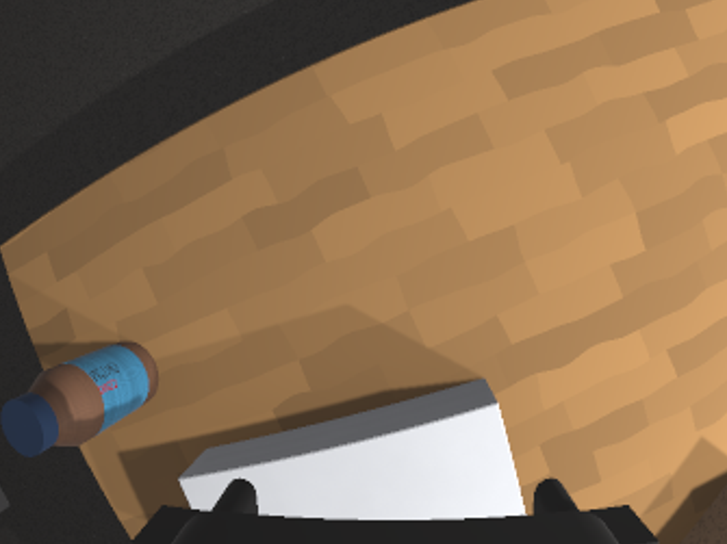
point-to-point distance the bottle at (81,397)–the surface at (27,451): 4 centimeters.
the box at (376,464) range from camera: 26 centimeters.
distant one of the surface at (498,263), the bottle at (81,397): The surface at (498,263).
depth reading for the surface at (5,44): 121 centimeters.
